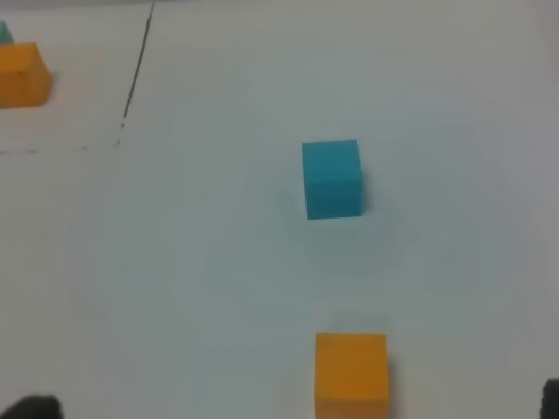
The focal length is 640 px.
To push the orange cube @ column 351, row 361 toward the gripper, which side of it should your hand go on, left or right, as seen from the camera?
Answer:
right
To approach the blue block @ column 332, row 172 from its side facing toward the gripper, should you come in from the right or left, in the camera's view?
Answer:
left
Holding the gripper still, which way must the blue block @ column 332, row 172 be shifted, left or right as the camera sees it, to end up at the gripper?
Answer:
left
